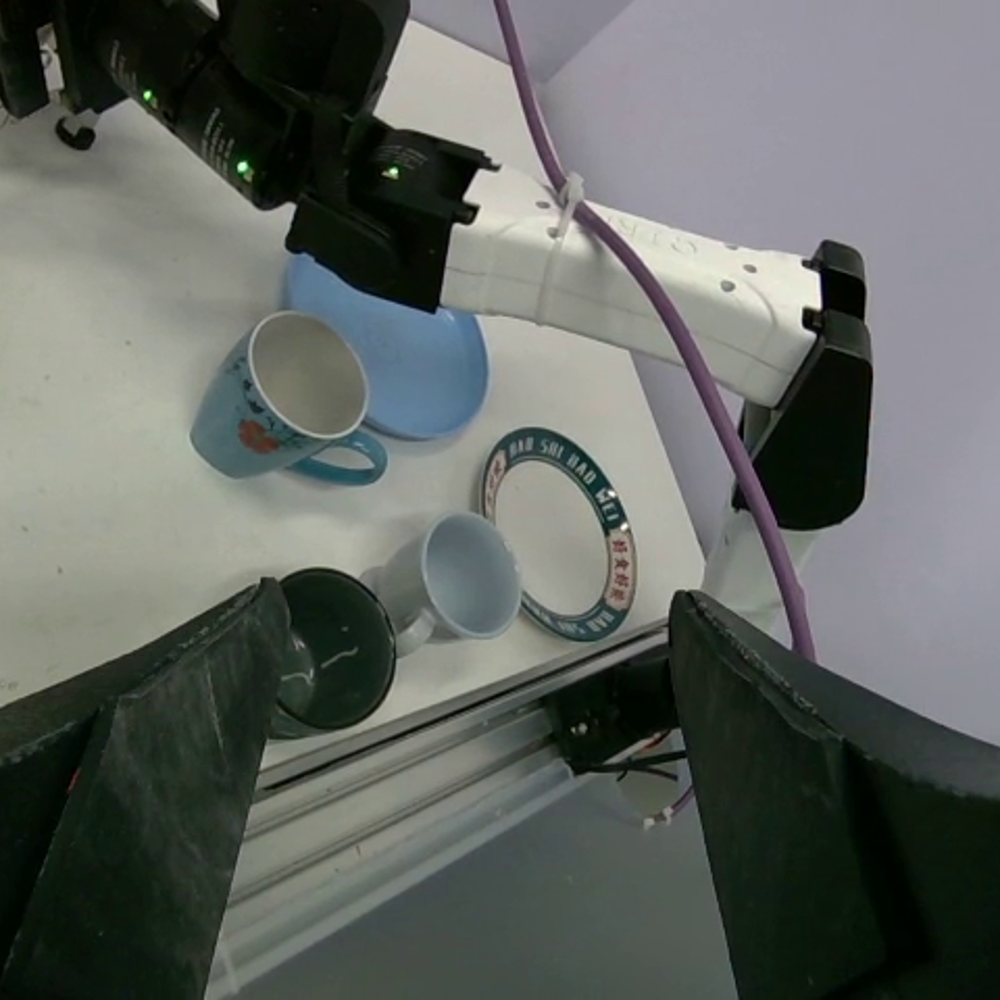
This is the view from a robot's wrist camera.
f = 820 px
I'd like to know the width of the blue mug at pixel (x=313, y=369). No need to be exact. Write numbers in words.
Ten centimetres
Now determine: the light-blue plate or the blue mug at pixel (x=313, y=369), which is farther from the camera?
The light-blue plate
